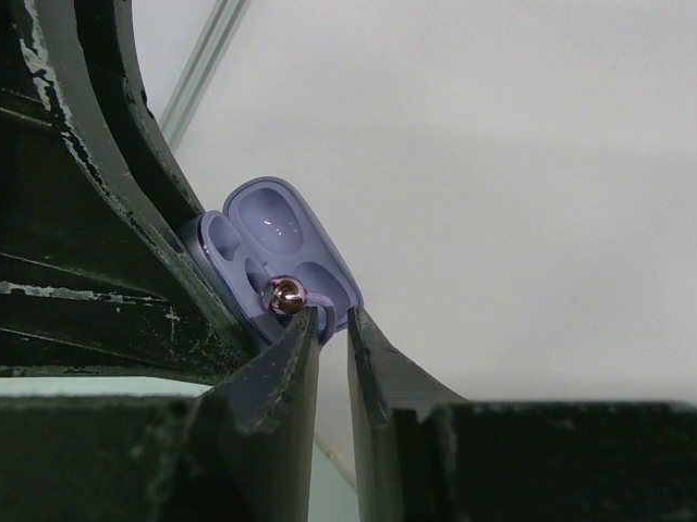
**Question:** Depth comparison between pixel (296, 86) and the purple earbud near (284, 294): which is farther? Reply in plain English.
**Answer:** It's pixel (296, 86).

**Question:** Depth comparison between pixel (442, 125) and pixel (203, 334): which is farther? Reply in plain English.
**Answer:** It's pixel (442, 125).

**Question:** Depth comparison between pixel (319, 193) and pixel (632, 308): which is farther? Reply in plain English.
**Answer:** It's pixel (319, 193).

